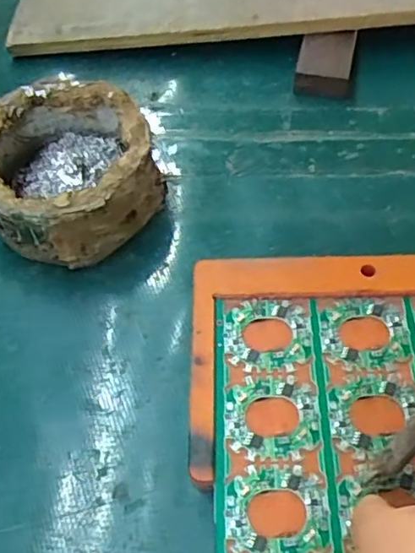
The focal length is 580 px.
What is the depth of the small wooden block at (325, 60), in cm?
33.1
